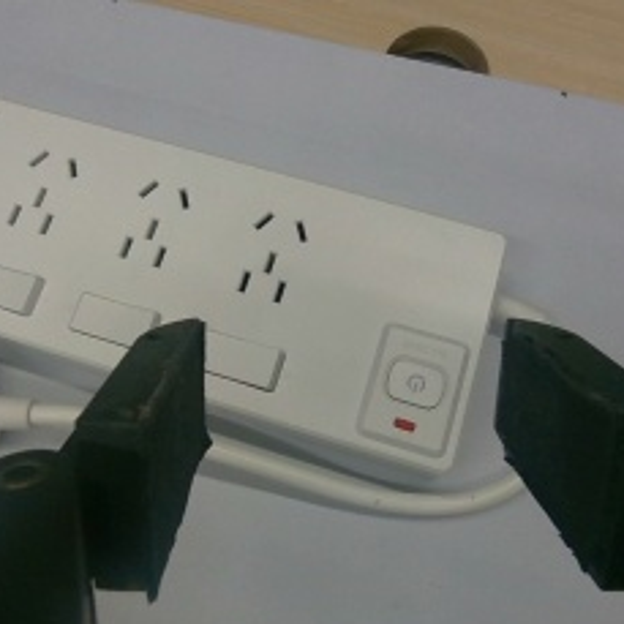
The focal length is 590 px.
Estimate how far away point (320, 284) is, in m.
0.200
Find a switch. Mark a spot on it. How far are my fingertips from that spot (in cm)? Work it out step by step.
Where the fingertips would meet: at (345, 371), depth ≈ 11.2 cm
Switch: at (418, 382), depth ≈ 18.9 cm
Forward = object depth - fingertip depth = 18.9 - 11.2 = 7.7 cm
Right of the fingertips ≈ 3.0 cm
Down from the fingertips ≈ 0.9 cm
Distance = √(forward² + right² + down²) = √(7.7² + 3.0² + 0.9²) = 8.3 cm
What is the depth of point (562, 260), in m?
0.224
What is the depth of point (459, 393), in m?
0.189
